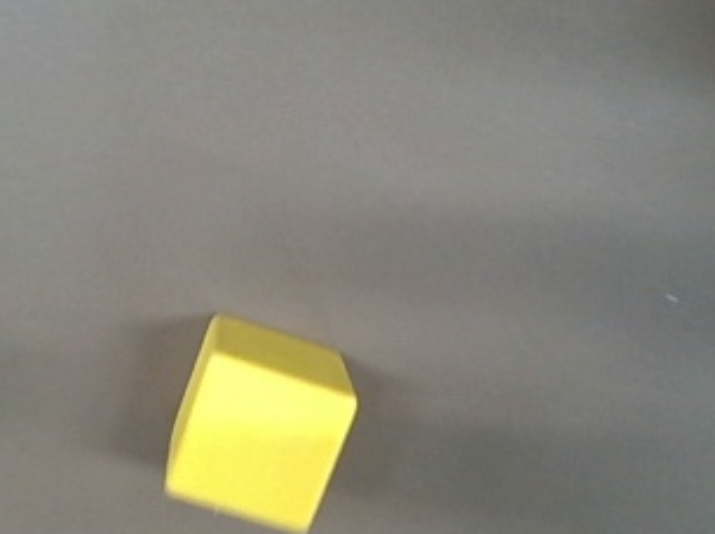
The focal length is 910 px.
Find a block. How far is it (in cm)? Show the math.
Pixel: (261, 425)
Opposite edges: (233, 515), (293, 335)
Apparent span = sqrt((293 - 233)^2 + (515 - 335)^2) = 190 px
True span ≈ 6.6 cm
Depth = focal length * true span / apparent span = 910 * 6.6 / 190 = 31.6 cm
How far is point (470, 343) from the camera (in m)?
0.336
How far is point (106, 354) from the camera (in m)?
0.332
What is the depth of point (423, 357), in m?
0.337
